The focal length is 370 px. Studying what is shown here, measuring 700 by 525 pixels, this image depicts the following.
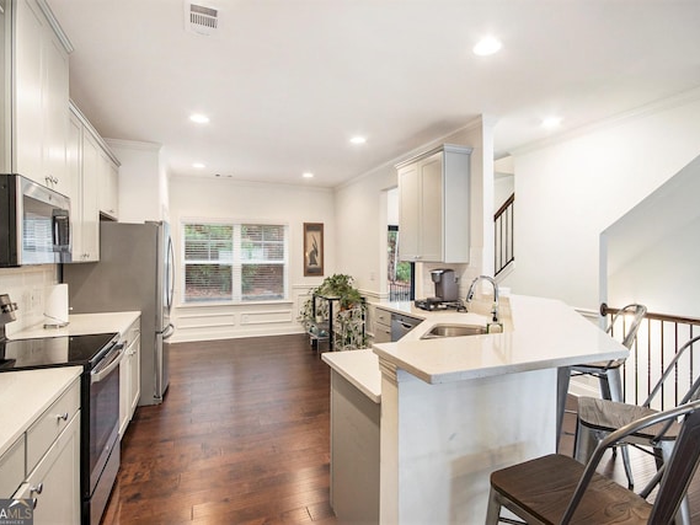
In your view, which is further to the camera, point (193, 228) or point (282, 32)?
point (193, 228)

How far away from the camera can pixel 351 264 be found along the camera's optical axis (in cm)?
630

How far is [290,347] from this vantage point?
18.6ft

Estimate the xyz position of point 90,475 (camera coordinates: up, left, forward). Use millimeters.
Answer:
(-979, 1195, 1701)

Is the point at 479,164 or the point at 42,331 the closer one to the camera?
the point at 42,331

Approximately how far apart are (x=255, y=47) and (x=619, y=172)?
127 inches

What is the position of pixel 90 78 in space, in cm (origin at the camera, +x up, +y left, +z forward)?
(135, 190, 270)

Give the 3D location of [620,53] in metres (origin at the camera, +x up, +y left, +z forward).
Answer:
(1.32, -1.71, 2.35)

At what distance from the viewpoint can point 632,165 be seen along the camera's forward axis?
10.6ft

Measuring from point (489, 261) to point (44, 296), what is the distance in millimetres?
3711

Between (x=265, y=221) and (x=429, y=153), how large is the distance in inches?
143

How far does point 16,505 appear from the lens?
109 cm

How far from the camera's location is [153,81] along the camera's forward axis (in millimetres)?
2752

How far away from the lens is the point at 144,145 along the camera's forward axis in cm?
416

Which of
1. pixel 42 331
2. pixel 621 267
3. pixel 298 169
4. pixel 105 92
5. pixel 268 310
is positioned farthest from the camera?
pixel 268 310

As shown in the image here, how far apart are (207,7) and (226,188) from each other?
457 centimetres

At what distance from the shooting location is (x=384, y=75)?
266 centimetres

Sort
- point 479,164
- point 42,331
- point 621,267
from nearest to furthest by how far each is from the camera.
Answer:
1. point 42,331
2. point 479,164
3. point 621,267

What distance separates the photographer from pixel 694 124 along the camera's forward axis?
2853mm

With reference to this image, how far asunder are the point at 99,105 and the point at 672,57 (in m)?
4.29

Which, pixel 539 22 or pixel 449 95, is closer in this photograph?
pixel 539 22

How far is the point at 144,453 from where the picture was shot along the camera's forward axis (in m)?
2.63

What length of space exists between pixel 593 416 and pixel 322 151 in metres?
3.85
